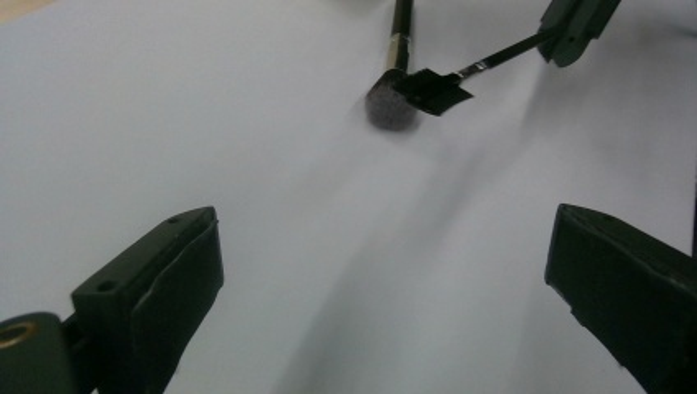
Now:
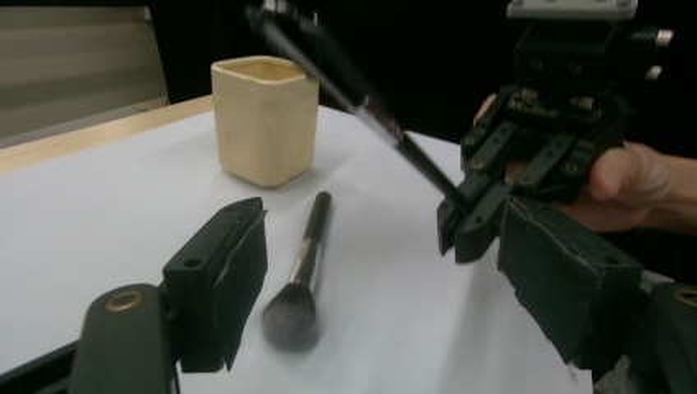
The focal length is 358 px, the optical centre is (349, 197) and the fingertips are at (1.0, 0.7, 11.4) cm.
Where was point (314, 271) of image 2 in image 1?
[409, 60]
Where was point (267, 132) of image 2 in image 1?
out of view
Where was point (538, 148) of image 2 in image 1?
out of view
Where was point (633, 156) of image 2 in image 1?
out of view
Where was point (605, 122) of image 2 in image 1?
out of view
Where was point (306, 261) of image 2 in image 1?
[399, 52]
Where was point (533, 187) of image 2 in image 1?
out of view
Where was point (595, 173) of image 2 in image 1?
out of view
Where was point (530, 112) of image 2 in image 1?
out of view
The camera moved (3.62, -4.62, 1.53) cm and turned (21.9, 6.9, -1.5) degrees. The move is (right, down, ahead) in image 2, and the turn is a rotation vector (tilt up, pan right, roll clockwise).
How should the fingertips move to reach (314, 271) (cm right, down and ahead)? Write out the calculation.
In image 1: (409, 60)
Lens distortion: small
With the camera's turn undone = (409, 60) rotated by (-21.9, -6.9, 1.5) degrees = (364, 205)
Disparity in y = 205 − 271 = -66 px
Pixels from centre = 205 − 197 = 8 px
Depth = (focal length × move down − pixels from centre × move ahead) / disparity = (358 × (-4.62) − 8 × 1.53) / (-66) = (-1653.96 − 12.24) / (-66) = -1666.2 / (-66) = 25.2 cm
Right of the camera = (x − centre x) × depth / focal length = (314 − 349) × 25.2 / 358 = -2.5 cm
Down from the camera = (y − centre y) × depth / focal length = (271 − 197) × 25.2 / 358 = 5.2 cm
From the fingertips = (right, down, depth) − fingertips = (-2.5, 5.2, 25.2) − (1.0, 0.7, 11.4) = (-3.5, 4.5, 13.8) cm
Is that point where the fingertips would close? no
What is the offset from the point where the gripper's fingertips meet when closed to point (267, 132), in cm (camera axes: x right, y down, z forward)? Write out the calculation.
In image 1: out of view, so can't triangulate
Depth by eye ≈ 31.9 cm
Right of the camera = (x − centre x) × depth / focal length = (267 − 349) × 31.9 / 358 = -7.3 cm
Down from the camera = (y − centre y) × depth / focal length = (132 − 197) × 31.9 / 358 = -5.8 cm
From the fingertips = (right, down, depth) − fingertips = (-7.3, -5.8, 31.9) − (1.0, 0.7, 11.4) = (-8.3, -6.5, 20.5) cm
Is that point where the fingertips would close? no
